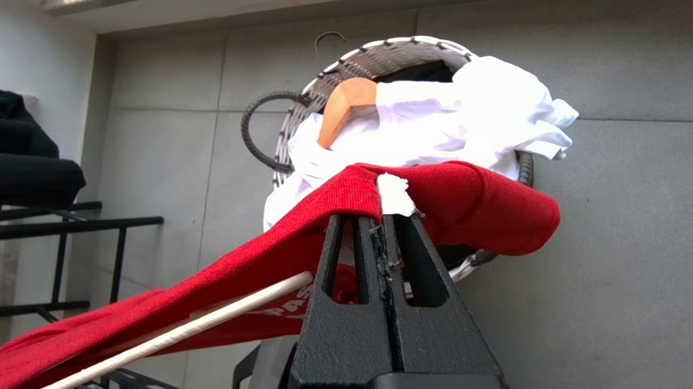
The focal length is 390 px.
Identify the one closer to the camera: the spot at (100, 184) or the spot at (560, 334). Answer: The spot at (560, 334) is nearer the lens.
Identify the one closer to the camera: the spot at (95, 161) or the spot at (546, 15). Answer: The spot at (546, 15) is nearer the lens.
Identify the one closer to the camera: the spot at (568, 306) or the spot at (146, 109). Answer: The spot at (568, 306) is nearer the lens.
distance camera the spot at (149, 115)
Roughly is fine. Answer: Depth: 144 centimetres.
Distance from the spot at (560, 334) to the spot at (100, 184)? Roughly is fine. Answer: Around 167 centimetres, point to point.
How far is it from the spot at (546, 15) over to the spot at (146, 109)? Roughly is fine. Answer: approx 132 centimetres
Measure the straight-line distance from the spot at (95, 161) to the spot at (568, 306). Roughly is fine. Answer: Somewhere around 169 centimetres.
